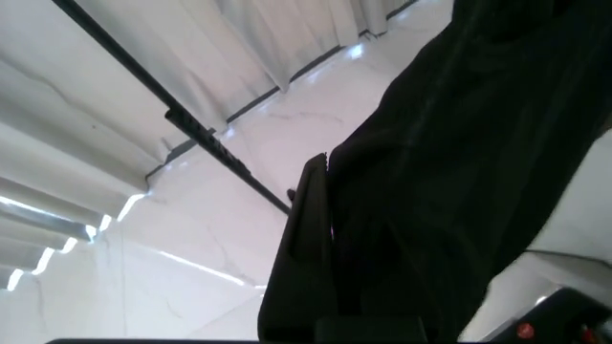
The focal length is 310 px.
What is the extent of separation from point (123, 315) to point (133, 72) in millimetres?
1254

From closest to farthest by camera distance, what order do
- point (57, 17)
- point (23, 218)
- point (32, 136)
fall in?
point (57, 17) < point (32, 136) < point (23, 218)

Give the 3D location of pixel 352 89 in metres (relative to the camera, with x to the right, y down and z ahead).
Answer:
(0.227, -0.403, 1.492)

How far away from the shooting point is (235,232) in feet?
4.440

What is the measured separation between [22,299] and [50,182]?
0.763 meters

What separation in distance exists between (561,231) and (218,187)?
4.343 feet

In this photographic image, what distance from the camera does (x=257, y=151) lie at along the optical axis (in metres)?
1.532

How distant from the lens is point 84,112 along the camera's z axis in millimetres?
1366

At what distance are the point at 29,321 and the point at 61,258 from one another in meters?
0.314

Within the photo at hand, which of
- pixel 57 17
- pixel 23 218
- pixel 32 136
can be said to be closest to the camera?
pixel 57 17

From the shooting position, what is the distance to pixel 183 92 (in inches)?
57.61

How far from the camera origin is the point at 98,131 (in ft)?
4.765

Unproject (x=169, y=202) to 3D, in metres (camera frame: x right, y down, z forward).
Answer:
(-0.692, 0.146, 1.592)

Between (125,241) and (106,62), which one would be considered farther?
(125,241)

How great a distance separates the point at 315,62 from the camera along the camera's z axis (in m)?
1.645

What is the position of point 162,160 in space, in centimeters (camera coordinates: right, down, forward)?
(-78.4, -7.4, 170.5)

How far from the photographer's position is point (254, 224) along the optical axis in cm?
133.9

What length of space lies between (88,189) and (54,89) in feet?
1.676

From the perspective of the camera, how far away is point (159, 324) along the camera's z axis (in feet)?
4.182

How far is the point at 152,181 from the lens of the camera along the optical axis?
1.714 m

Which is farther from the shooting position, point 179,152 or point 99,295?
point 179,152

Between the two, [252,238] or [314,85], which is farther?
[314,85]

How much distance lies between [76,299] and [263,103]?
1347mm
